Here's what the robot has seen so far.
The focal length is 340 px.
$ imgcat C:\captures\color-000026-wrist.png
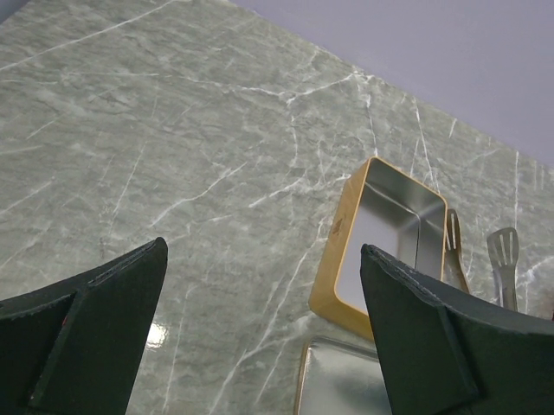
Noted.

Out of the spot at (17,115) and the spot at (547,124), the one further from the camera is the spot at (547,124).
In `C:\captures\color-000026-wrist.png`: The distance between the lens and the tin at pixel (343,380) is 315 millimeters.
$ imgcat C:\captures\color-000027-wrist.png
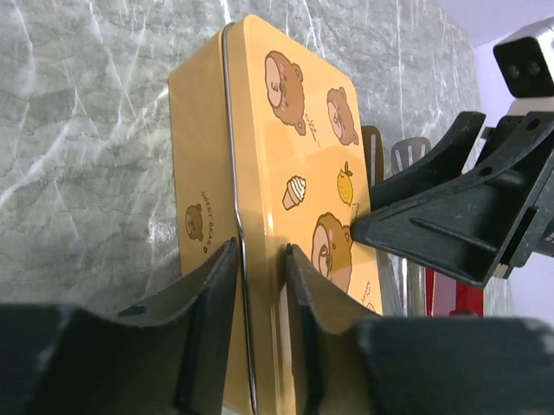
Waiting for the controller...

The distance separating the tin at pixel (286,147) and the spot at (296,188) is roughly 20 millimeters.
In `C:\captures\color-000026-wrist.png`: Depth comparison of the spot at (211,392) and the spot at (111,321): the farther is the spot at (211,392).
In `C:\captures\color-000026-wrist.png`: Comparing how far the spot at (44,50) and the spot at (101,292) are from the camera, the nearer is the spot at (101,292).
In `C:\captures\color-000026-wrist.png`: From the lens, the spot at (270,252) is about 348 millimeters away.
